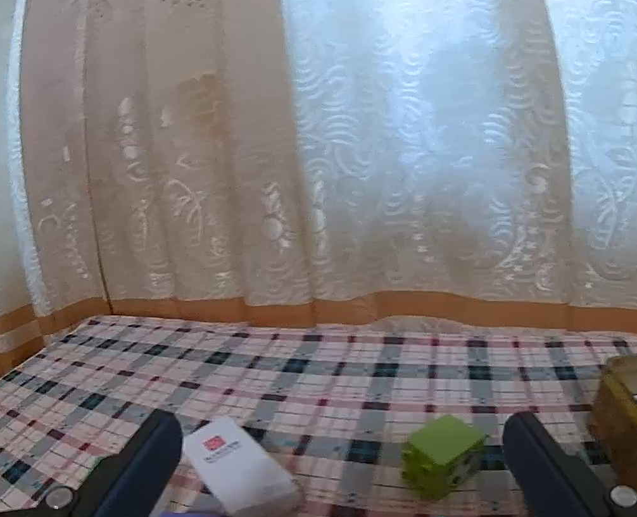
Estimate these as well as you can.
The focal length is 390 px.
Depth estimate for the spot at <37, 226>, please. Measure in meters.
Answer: 0.456 meters.
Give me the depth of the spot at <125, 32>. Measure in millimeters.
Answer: 377 millimeters.
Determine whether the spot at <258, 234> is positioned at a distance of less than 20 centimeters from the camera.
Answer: No.
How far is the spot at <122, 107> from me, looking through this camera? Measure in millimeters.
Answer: 410 millimeters.
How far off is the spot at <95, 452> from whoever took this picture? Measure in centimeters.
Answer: 23.2 centimeters.
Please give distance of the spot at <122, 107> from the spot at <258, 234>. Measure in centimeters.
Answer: 24.1 centimeters.
